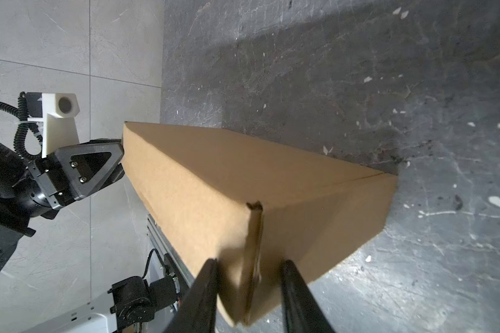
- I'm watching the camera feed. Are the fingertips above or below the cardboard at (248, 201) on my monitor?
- below
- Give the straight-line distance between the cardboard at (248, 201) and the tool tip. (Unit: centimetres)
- 3.4 centimetres
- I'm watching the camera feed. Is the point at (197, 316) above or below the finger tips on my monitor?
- below
